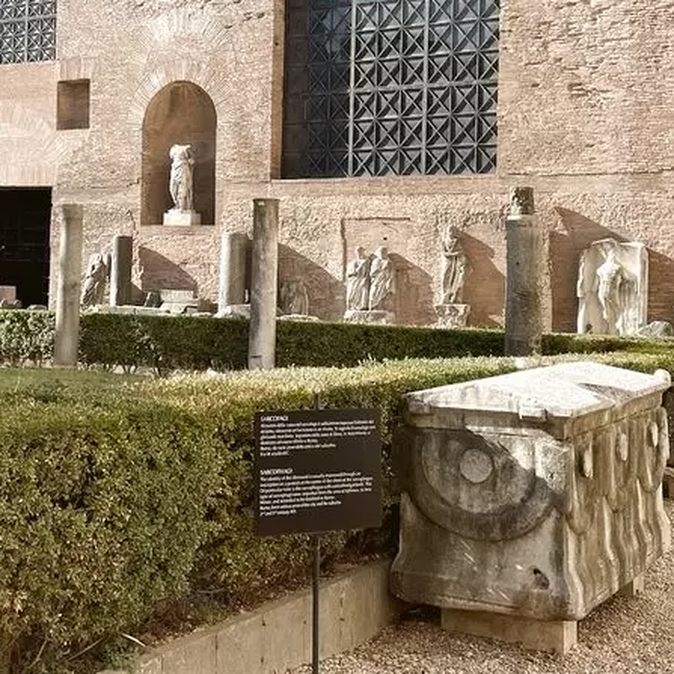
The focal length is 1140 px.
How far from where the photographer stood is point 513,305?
9594 mm

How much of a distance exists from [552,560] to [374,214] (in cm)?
1263

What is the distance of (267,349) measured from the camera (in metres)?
11.6

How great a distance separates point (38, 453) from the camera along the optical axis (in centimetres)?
312

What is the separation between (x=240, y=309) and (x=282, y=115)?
3.63 metres

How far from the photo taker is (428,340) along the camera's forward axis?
1115 cm

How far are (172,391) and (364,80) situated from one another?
13.9 meters

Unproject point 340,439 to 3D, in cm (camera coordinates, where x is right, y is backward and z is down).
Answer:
(1, -396, 35)

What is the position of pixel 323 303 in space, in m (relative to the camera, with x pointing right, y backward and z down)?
(-0.21, -17.03, -0.50)

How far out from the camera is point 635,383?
17.0ft

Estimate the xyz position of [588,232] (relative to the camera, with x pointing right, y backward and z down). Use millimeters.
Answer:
(3384, -15579, -1416)

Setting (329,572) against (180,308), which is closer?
(329,572)

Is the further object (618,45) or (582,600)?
(618,45)

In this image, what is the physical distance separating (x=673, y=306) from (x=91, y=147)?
9593 millimetres

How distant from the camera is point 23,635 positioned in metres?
3.29

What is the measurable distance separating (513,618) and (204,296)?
535 inches

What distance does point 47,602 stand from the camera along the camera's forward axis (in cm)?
316

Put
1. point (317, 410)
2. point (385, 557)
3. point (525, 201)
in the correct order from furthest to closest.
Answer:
point (525, 201), point (385, 557), point (317, 410)

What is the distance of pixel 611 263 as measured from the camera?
15168 mm

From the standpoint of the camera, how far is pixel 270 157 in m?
17.4

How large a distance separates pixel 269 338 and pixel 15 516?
28.2 ft

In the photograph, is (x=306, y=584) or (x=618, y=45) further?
(x=618, y=45)

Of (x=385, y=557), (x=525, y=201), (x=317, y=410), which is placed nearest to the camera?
(x=317, y=410)
